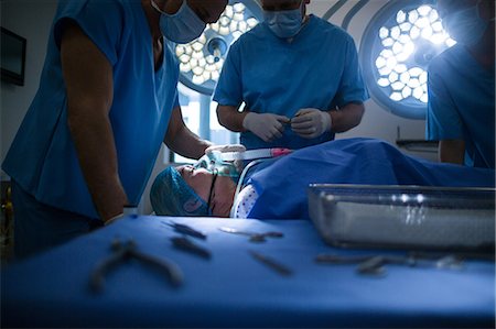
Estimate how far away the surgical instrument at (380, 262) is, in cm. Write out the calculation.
Endpoints: (316, 261), (462, 263)
Real span ~ 17.5 cm
Apparent span = sqrt((462 - 316)**2 + (263 - 261)**2) = 146 px
Focal length ~ 360 px
Distance from the camera = focal length * real span / apparent span = 360 * 17.5 / 146 = 43.2 cm
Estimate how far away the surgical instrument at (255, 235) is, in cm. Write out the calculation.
Endpoints: (219, 230), (283, 235)
Real span ~ 10.2 cm
Apparent span = sqrt((283 - 219)**2 + (235 - 230)**2) = 64 px
Distance from the camera = focal length * real span / apparent span = 360 * 10.2 / 64 = 57.4 cm
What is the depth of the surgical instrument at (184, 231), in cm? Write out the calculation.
Endpoints: (163, 222), (206, 237)
Real span ~ 7.3 cm
Apparent span = sqrt((206 - 163)**2 + (237 - 222)**2) = 46 px
Distance from the camera = focal length * real span / apparent span = 360 * 7.3 / 46 = 57.1 cm
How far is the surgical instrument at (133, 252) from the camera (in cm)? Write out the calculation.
Endpoints: (88, 281), (182, 274)
Real span ~ 10.1 cm
Apparent span = sqrt((182 - 88)**2 + (281 - 274)**2) = 94 px
Distance from the camera = focal length * real span / apparent span = 360 * 10.1 / 94 = 38.7 cm
